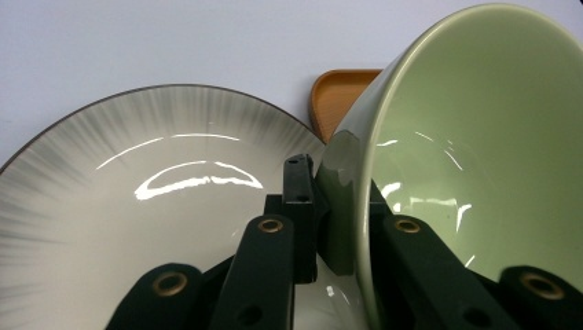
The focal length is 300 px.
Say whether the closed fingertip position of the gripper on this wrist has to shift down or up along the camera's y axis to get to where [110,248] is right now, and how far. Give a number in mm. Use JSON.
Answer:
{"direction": "down", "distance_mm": 34}

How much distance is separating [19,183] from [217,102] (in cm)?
9.5

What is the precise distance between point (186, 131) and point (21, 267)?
94 mm

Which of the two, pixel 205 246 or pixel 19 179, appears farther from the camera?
pixel 205 246

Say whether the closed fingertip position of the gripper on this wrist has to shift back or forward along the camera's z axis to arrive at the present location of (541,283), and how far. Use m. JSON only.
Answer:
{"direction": "back", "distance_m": 0.059}

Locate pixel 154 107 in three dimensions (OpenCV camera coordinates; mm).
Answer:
(-73, -31, 158)

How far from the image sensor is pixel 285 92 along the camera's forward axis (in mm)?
220

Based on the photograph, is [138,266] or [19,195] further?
[138,266]

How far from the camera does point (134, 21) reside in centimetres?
19.5

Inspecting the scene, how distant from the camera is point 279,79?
0.731 feet

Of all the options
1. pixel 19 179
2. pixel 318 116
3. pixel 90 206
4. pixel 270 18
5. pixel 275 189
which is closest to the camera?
pixel 19 179

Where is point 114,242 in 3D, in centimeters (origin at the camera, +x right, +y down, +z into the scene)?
(-8.8, 3.9, 14.8)

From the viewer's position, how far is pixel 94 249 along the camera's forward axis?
14.3 centimetres

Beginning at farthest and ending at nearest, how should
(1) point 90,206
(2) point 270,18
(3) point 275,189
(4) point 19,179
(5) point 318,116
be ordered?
(2) point 270,18 > (5) point 318,116 > (3) point 275,189 > (1) point 90,206 > (4) point 19,179

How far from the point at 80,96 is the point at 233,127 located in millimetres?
87

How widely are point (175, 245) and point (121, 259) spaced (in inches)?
1.00

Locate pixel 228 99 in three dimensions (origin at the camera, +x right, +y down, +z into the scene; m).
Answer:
(-0.036, -0.037, 0.170)

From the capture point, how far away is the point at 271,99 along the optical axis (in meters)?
0.214

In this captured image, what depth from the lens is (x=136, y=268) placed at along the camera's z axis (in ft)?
0.489

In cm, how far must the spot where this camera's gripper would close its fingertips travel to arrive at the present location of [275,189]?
7.4

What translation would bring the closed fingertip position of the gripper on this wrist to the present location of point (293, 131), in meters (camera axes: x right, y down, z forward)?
(-0.008, -0.028, 0.069)

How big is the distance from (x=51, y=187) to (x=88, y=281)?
0.047 metres

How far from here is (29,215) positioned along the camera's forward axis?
12.8cm

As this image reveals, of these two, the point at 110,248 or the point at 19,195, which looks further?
the point at 110,248

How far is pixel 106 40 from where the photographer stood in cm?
18.4

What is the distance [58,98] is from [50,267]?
91 millimetres

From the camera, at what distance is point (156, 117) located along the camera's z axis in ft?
0.527
